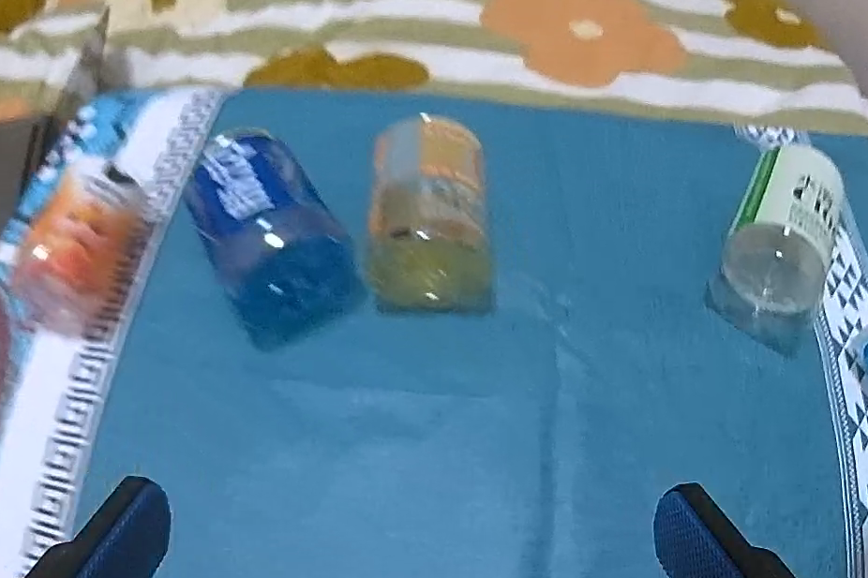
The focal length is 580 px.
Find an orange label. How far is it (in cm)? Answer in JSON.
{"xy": [426, 214], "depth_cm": 24.9}
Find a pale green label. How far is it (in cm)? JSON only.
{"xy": [781, 237], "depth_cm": 24.5}
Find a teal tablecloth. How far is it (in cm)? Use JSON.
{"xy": [420, 458], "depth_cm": 25.4}
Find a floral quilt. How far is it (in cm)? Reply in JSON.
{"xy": [570, 17], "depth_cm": 73.5}
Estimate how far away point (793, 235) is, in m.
0.24
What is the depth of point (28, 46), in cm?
76.6
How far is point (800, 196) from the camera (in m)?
0.25
